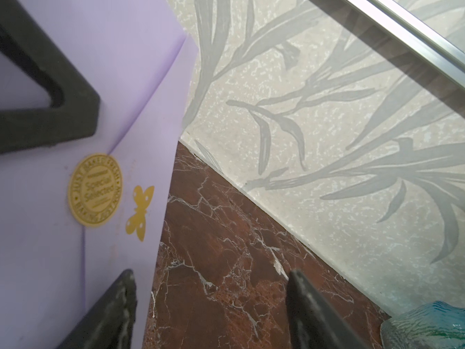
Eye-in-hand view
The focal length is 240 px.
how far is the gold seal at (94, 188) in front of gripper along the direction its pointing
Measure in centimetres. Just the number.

1.0

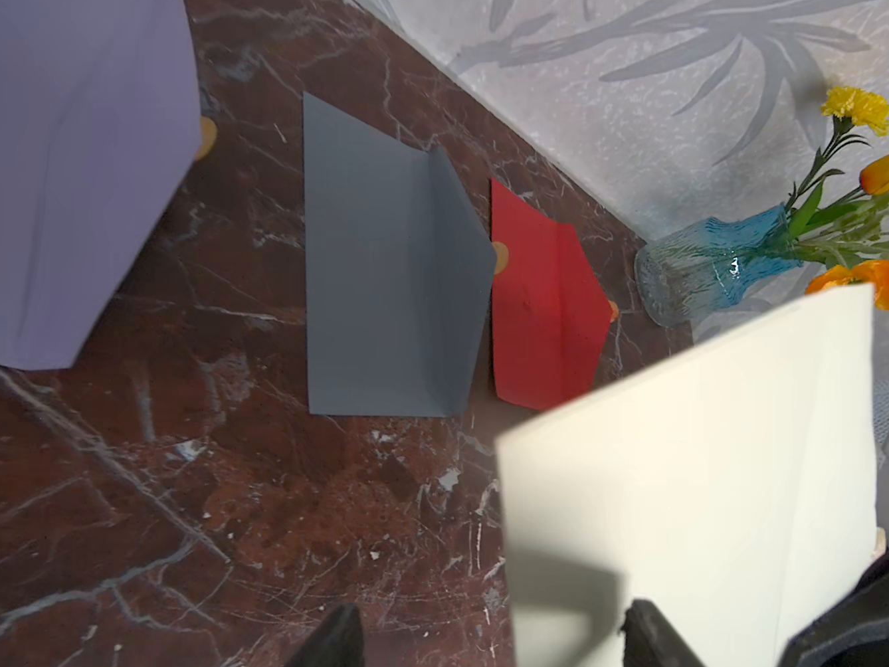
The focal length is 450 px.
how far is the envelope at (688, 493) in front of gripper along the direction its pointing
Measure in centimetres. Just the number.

2.0

